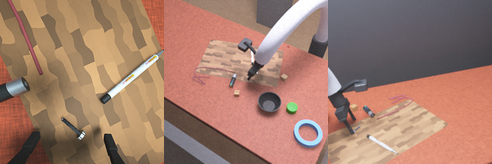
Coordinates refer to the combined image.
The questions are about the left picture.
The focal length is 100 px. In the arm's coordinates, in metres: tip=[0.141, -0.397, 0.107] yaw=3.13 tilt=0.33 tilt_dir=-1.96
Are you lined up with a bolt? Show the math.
Bolt: at (79, 133)
Going straight down, the gripper lands at: (71, 130)
Gap right in the picture ≈ 0.011 m
Gap up in the picture ≈ -0.001 m
Picture right, in the arm's axes = (cos(yaw), sin(yaw)) = (cos(3.13), sin(3.13)) = (-1.000, 0.012)
Picture up, in the arm's axes = (-sin(yaw), cos(yaw)) = (-0.012, -1.000)
Move = gap right · picture right + gap up · picture up = 0.011 · (-1.000, 0.012) + (-0.001) · (-0.012, -1.000) = (-0.011, 0.001) m
Goal = tip + move = (0.141, -0.397) + (-0.011, 0.001) = (0.130, -0.396) m
Distance to move = √((-0.011)² + 0.001²) = 0.011 m
Lined up (within 0.02 m)? 0.011 < 0.02, so yes
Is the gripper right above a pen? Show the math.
Pen: at (130, 77)
Going straight down, the gripper lands at: (71, 130)
Gap right in the picture ≈ 0.086 m
Gap up in the picture ≈ 0.083 m
Picture right, in the arm's axes = (cos(yaw), sin(yaw)) = (cos(3.13), sin(3.13)) = (-1.000, 0.012)
Picture up, in the arm's axes = (-sin(yaw), cos(yaw)) = (-0.012, -1.000)
Move = gap right · picture right + gap up · picture up = 0.086 · (-1.000, 0.012) + 0.083 · (-0.012, -1.000) = (-0.087, -0.082) m
Goal = tip + move = (0.141, -0.397) + (-0.087, -0.082) = (0.054, -0.479) m
Distance to move = √((-0.087)² + (-0.082)²) = 0.120 m
Lined up (within 0.02 m)? 0.120 ≥ 0.02, so no
